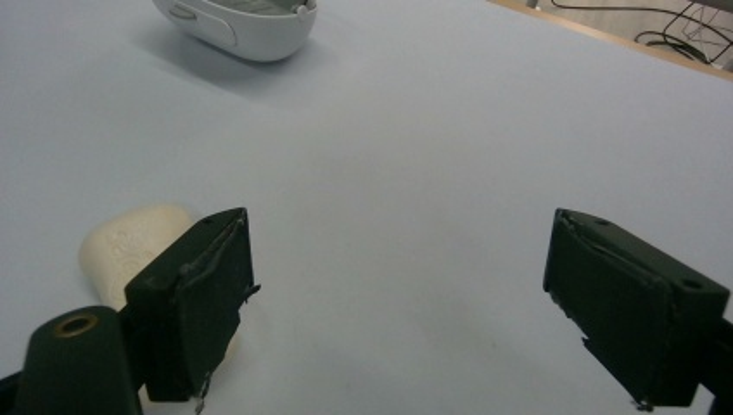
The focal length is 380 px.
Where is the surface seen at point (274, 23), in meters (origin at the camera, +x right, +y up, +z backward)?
(-0.061, 0.122, -0.249)

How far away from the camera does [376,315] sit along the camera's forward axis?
0.189m

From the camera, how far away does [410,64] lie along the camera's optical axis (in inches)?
12.19

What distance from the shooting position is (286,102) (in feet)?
0.898

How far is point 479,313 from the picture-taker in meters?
0.193

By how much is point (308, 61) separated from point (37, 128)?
0.191 metres

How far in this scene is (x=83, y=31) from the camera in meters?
0.306

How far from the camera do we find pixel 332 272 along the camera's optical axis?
0.659 ft

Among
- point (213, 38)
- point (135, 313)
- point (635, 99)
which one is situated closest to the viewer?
point (135, 313)

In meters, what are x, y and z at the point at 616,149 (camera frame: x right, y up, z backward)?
(0.179, 0.041, -0.267)

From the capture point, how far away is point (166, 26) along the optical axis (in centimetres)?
31.7

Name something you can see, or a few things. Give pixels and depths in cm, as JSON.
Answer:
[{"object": "dish", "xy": [241, 26], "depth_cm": 24.9}, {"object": "soap", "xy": [130, 241], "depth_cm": 17.0}]

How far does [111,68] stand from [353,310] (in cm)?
26.1

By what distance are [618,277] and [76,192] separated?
0.863 ft

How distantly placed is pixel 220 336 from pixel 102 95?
0.268 meters

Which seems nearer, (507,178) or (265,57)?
(507,178)

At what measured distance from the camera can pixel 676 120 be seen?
28.8cm

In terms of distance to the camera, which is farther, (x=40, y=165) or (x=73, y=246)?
(x=40, y=165)
